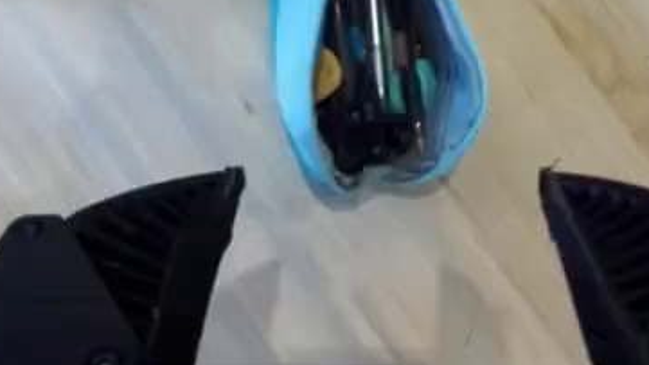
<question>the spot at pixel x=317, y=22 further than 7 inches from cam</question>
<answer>yes</answer>
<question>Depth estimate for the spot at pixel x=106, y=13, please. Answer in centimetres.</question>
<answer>43 centimetres</answer>
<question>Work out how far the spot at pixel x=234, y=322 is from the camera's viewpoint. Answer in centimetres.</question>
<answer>41 centimetres</answer>
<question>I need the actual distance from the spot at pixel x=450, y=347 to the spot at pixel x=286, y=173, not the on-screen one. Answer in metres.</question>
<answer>0.15 metres</answer>
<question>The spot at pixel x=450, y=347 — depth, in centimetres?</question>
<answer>42 centimetres</answer>
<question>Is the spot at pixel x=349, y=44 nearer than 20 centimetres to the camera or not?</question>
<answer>no</answer>
